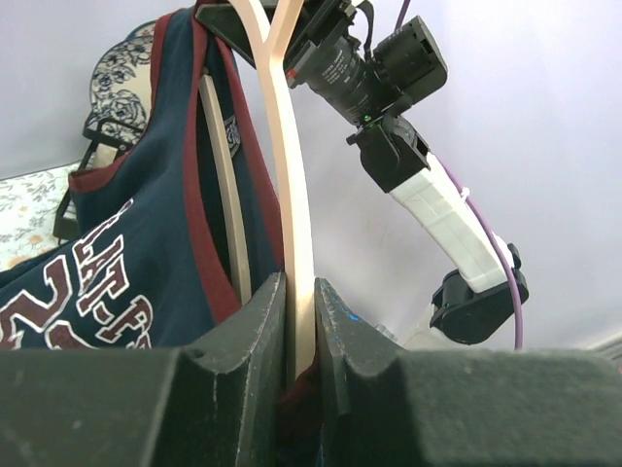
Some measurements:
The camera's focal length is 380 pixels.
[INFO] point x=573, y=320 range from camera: 742 mm
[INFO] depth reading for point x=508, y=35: 622 mm
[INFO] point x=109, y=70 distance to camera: 524 mm
